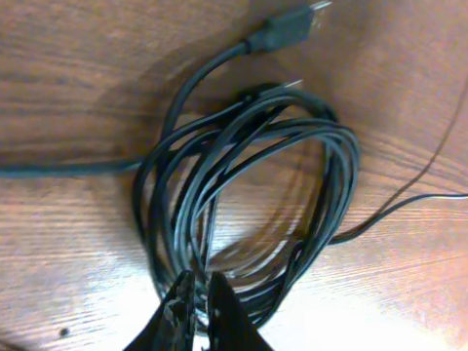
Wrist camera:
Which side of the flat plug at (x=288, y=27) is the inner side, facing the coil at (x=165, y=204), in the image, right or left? left
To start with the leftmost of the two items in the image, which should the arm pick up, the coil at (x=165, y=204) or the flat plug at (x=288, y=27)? the coil
